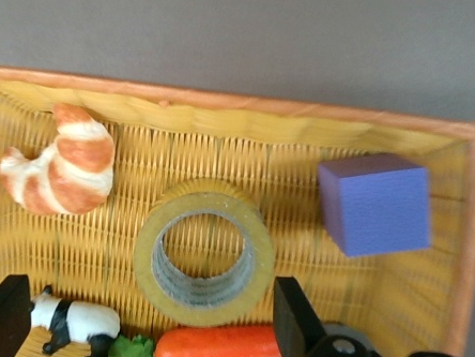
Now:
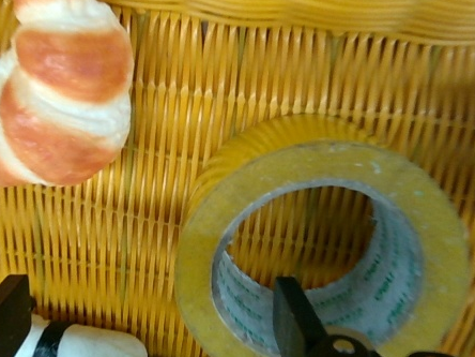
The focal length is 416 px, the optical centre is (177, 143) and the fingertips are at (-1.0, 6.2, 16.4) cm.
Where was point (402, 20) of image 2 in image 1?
[246, 133]
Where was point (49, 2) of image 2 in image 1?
[75, 125]
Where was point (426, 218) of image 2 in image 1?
[250, 228]
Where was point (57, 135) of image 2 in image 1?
[77, 188]
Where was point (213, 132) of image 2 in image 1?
[157, 186]
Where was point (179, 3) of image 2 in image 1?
[138, 121]
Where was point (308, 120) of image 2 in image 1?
[203, 181]
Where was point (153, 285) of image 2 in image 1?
[124, 276]
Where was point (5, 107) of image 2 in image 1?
[52, 174]
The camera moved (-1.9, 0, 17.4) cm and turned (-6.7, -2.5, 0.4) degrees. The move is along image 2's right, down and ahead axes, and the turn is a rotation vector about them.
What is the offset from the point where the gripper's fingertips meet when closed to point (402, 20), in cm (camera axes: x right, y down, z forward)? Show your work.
Same point in image 1: (246, 133)
Lens distortion: small
Corrected for the turn = (246, 133) rotated by (6.7, 2.5, -0.4) degrees = (265, 83)
Parallax in x = 265 - 402 = -137 px
Pixels from centre = 265 - 177 = 88 px
Depth = (focal length * move right - pixels from centre * move ahead) / parallax = (416 * (-1.9) - 88 * 17.4) / (-137) = (-790.4 - 1531.2) / (-137) = -2321.6 / (-137) = 16.9 cm
Right of the camera = (x - centre x) * depth / focal length = (402 - 177) * 16.9 / 416 = 9.1 cm
Down from the camera = (y - centre y) * depth / focal length = (20 - 143) * 16.9 / 416 = -5.0 cm
Offset = (right, down, depth) - fingertips = (9.1, -5.0, 16.9) - (-1.0, 6.2, 16.4) = (10.1, -11.2, 0.5) cm
If I closed now, would that point be between the fingertips? no
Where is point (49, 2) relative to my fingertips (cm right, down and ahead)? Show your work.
Same point in image 1: (75, 125)
Lens distortion: small
Corrected for the turn = (75, 125) rotated by (6.7, 2.5, -0.4) degrees = (93, 77)
Parallax in y = 77 - 2 = 75 px
Pixels from centre = 77 - 143 = -66 px
Depth = (focal length * move down - pixels from centre * move ahead) / parallax = (416 * 0 - (-66) * 17.4) / 75 = (0 - (-1148.4)) / 75 = 1148.4 / 75 = 15.3 cm
Right of the camera = (x - centre x) * depth / focal length = (49 - 177) * 15.3 / 416 = -4.7 cm
Down from the camera = (y - centre y) * depth / focal length = (2 - 143) * 15.3 / 416 = -5.2 cm
Offset = (right, down, depth) - fingertips = (-4.7, -5.2, 15.3) - (-1.0, 6.2, 16.4) = (-3.7, -11.4, -1.1) cm
If I closed now, would that point be between the fingertips? no
